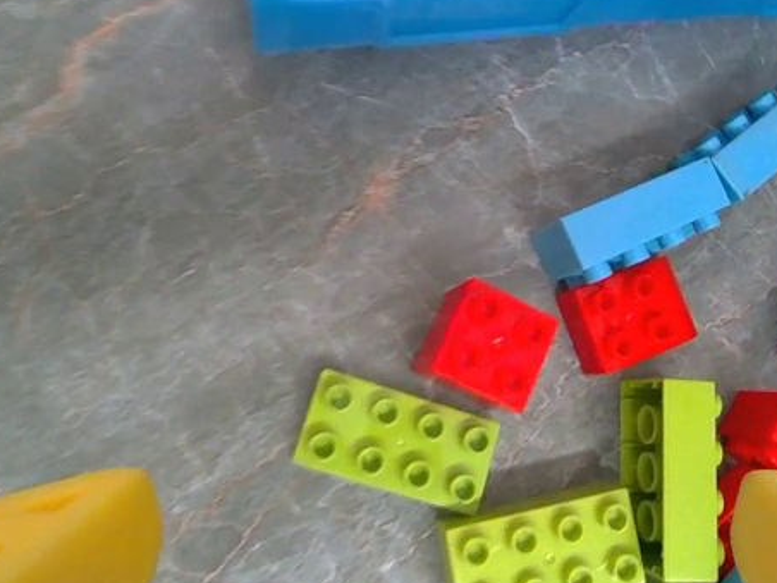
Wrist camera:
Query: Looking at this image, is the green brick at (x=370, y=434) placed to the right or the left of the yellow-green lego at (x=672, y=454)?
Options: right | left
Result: left
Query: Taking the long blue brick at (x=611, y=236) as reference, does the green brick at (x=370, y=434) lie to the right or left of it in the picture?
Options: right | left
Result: left
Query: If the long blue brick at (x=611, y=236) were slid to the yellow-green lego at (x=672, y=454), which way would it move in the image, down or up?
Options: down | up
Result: down
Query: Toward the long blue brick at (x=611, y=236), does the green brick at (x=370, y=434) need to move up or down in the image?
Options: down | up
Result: up
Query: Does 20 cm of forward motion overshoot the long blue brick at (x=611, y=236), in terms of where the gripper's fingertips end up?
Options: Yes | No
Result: Yes
